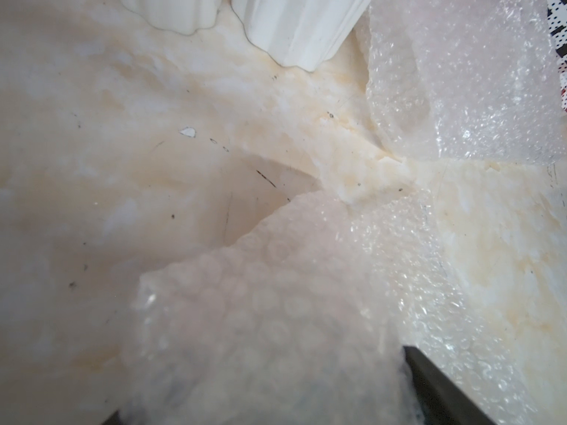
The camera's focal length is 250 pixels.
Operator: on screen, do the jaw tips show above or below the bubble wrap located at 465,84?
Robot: Below
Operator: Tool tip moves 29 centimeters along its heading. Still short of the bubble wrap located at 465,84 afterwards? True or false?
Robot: False
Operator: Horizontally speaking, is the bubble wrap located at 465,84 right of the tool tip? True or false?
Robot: True
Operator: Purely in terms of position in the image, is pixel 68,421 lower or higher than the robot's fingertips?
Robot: Lower
